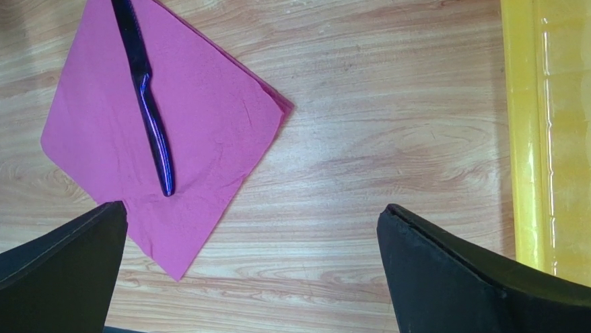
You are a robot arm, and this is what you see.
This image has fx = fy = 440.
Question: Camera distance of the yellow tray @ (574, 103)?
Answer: 24.8 cm

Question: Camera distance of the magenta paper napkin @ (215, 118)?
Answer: 33.2 cm

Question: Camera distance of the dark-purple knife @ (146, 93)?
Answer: 34.8 cm

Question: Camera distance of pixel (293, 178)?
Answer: 32.3 cm

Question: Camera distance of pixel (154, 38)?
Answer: 33.5 cm

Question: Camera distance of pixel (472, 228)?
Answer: 28.7 cm

